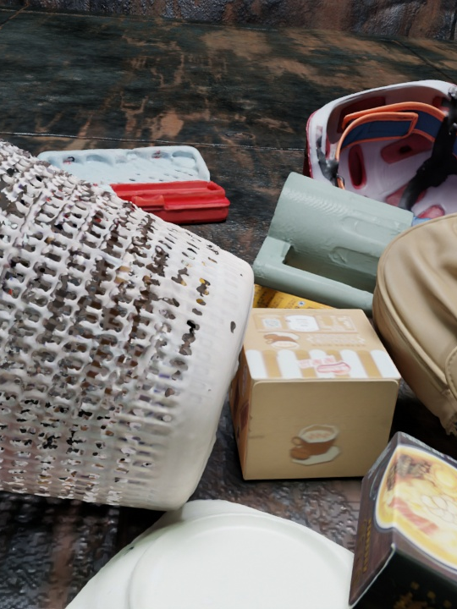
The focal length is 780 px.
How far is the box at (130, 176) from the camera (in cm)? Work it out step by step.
Endpoints: (40, 159), (203, 159)
Actual size ≈ 18.9 cm
Apparent size = 203 - 40 = 163 px
Distance = focal length * actual size / apparent size = 780 * 18.9 / 163 = 90.4 cm
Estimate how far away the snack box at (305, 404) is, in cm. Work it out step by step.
Endpoints: (230, 391), (399, 391)
Actual size ≈ 11.2 cm
Apparent size = 399 - 230 = 169 px
Distance = focal length * actual size / apparent size = 780 * 11.2 / 169 = 51.7 cm
